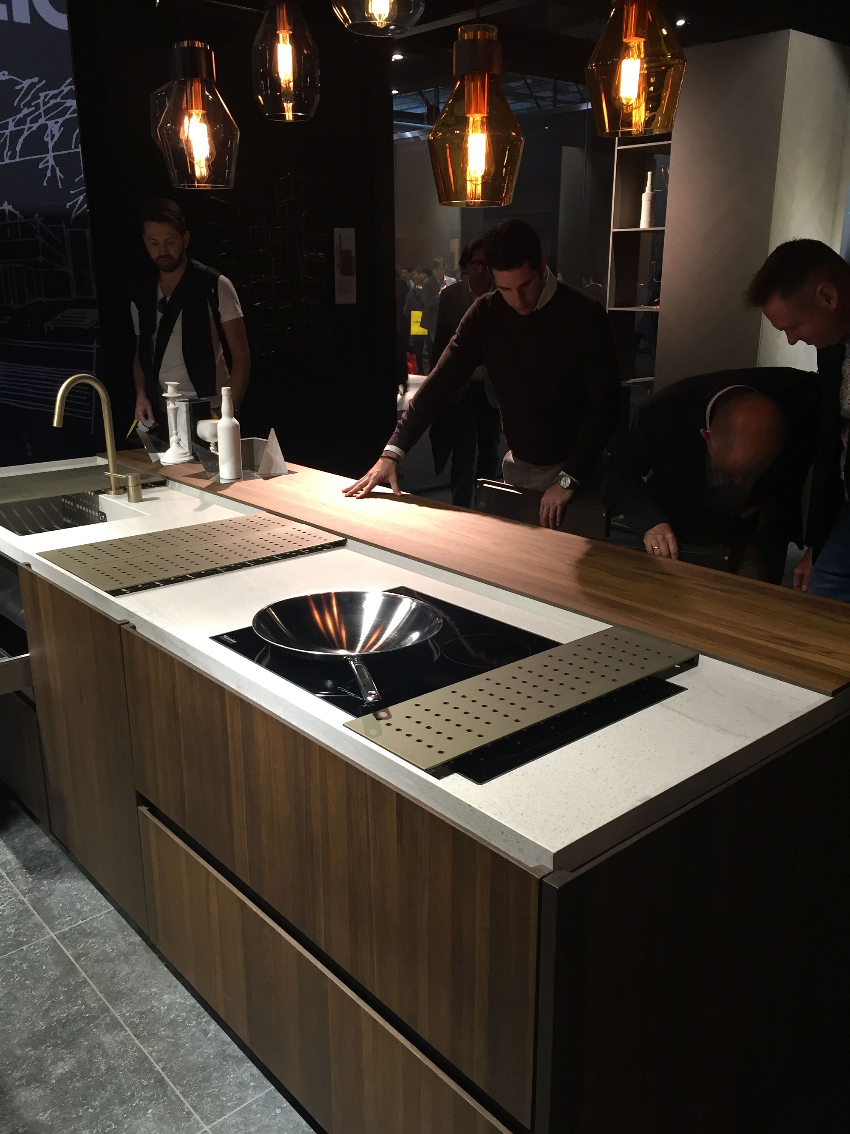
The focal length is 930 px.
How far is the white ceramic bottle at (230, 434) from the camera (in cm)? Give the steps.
Endpoints: (226, 386), (231, 481)
Actual size: about 28.6 cm
Apparent size = sqrt((231 - 226)^2 + (481 - 386)^2) = 95 px
Distance = focal length * actual size / apparent size = 930 * 28.6 / 95 = 280.0 cm
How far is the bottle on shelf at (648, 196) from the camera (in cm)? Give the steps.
Endpoints: (649, 170), (645, 228)
Actual size: about 32.7 cm
Apparent size = sqrt((649 - 645)^2 + (228 - 170)^2) = 58 px
Distance = focal length * actual size / apparent size = 930 * 32.7 / 58 = 524.3 cm
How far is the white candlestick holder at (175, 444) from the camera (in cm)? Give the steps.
Endpoints: (166, 383), (178, 464)
Actual size: about 26.5 cm
Apparent size = sqrt((178 - 166)^2 + (464 - 383)^2) = 82 px
Distance = focal length * actual size / apparent size = 930 * 26.5 / 82 = 300.5 cm
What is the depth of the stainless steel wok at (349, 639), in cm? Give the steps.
Endpoints: (252, 619), (380, 698)
Actual size: about 27.3 cm
Apparent size = sqrt((380 - 252)^2 + (698 - 619)^2) = 150 px
Distance = focal length * actual size / apparent size = 930 * 27.3 / 150 = 169.3 cm
